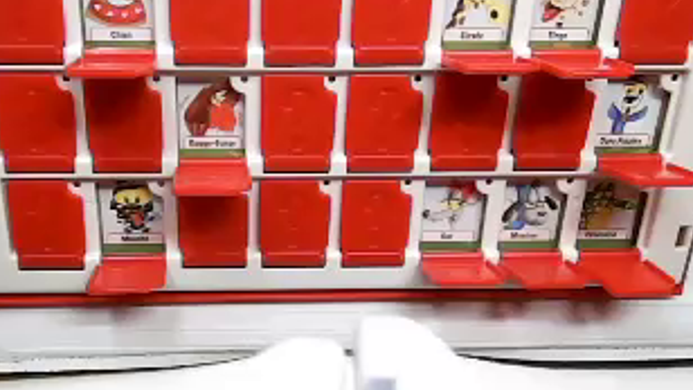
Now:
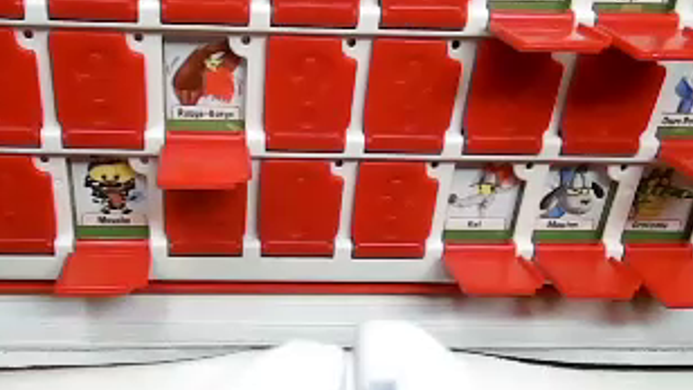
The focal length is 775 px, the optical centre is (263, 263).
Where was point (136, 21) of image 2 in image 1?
[154, 64]
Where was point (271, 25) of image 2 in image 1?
[264, 66]
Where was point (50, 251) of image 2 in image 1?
[80, 265]
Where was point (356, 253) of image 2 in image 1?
[345, 262]
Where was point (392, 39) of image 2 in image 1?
[365, 74]
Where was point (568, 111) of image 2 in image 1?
[516, 132]
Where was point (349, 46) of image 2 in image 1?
[330, 81]
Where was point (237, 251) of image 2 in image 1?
[241, 262]
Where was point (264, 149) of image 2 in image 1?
[262, 171]
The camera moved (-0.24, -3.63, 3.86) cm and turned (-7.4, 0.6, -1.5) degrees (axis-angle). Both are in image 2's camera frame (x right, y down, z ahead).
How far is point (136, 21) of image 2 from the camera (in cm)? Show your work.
Same point in image 1: (154, 64)
Lens distortion: small
Corrected for the turn = (154, 64) rotated by (7.4, -0.6, 1.5) degrees = (148, -50)
Parallax in y = -50 - 21 = -71 px
Pixels from centre = -50 - 263 = -313 px
Depth = (focal length × move down - pixels from centre × move ahead) / parallax = (775 × (-3.63) - (-313) × 3.86) / (-71) = (-2813.25 - (-1208.18)) / (-71) = -1605.07 / (-71) = 22.6 cm
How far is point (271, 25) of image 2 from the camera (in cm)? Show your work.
Same point in image 1: (264, 66)
Lens distortion: small
Corrected for the turn = (264, 66) rotated by (7.4, -0.6, 1.5) degrees = (262, -45)
Parallax in y = -45 - 25 = -70 px
Pixels from centre = -45 - 263 = -308 px
Depth = (focal length × move down - pixels from centre × move ahead) / parallax = (775 × (-3.63) - (-308) × 3.86) / (-70) = (-2813.25 - (-1188.88)) / (-70) = -1624.37 / (-70) = 23.2 cm
